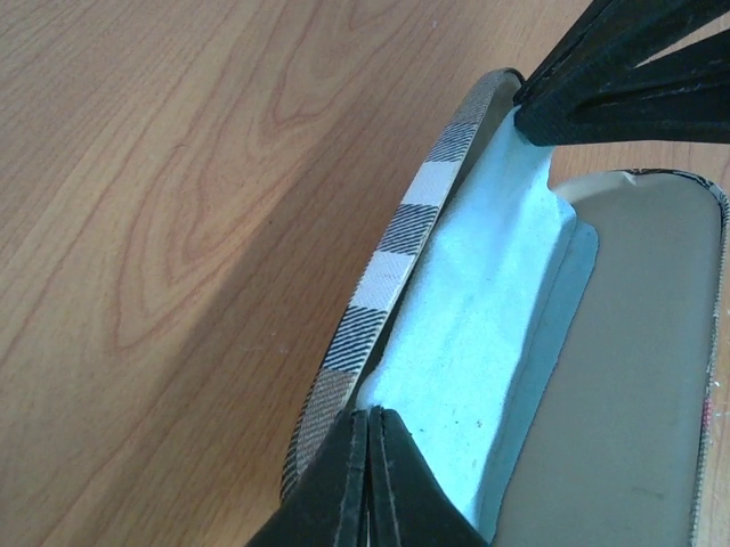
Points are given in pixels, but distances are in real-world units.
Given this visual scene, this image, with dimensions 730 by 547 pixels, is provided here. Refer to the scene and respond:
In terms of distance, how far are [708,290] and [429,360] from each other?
8.4 cm

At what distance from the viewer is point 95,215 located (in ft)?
0.480

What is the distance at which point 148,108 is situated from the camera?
0.166 metres

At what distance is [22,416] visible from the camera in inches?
4.78

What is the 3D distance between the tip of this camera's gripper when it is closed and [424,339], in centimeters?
3.3

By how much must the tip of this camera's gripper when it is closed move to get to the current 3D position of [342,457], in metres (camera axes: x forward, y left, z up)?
(-0.023, 0.004, 0.005)

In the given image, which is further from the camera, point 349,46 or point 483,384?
point 349,46

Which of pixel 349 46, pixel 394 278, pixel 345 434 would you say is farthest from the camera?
pixel 349 46

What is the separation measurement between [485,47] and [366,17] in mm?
61

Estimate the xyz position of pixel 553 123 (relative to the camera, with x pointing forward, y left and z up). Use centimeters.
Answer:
(13.3, -5.8, 4.5)

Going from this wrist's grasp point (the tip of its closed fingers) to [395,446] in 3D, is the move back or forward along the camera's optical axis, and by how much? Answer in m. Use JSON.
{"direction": "back", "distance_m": 0.021}

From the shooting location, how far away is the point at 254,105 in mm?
177

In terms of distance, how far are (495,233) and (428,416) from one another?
58 mm

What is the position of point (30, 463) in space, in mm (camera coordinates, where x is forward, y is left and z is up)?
(118, 88, -50)

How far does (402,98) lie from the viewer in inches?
7.67

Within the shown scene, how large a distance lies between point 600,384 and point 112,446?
14.0 cm

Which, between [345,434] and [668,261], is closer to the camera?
[345,434]

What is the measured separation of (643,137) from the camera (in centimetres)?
12.7

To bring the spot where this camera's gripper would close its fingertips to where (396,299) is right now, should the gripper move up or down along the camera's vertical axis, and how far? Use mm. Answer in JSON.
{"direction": "up", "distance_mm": 29}

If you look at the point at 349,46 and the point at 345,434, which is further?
the point at 349,46

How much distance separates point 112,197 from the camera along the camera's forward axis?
150 millimetres

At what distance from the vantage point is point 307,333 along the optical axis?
0.484ft

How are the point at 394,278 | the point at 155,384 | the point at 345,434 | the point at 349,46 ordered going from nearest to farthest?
the point at 345,434 → the point at 394,278 → the point at 155,384 → the point at 349,46

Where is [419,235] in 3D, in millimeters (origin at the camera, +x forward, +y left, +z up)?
(112, -14, 10)

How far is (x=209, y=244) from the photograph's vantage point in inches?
5.96

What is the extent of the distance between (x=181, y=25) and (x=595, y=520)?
0.225 m

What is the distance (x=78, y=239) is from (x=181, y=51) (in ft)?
0.292
